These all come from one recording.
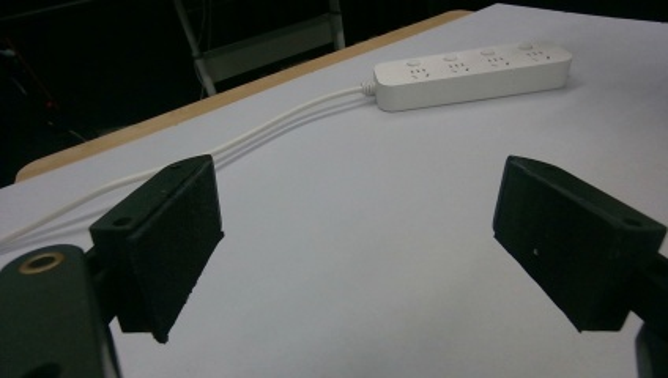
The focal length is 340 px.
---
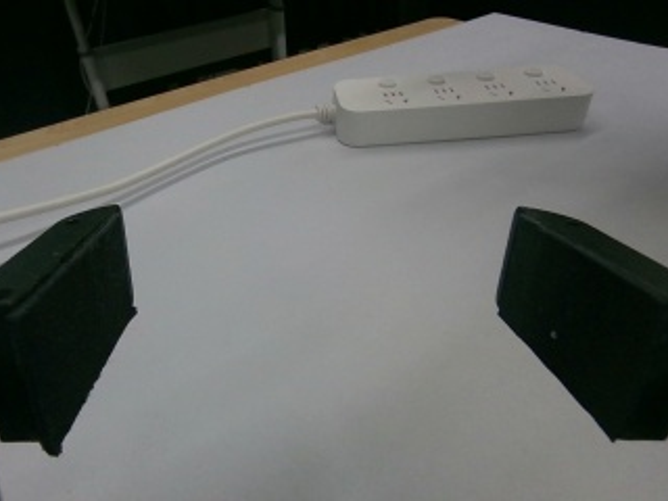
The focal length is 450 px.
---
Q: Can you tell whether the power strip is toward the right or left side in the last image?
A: Right
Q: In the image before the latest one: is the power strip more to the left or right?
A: Right
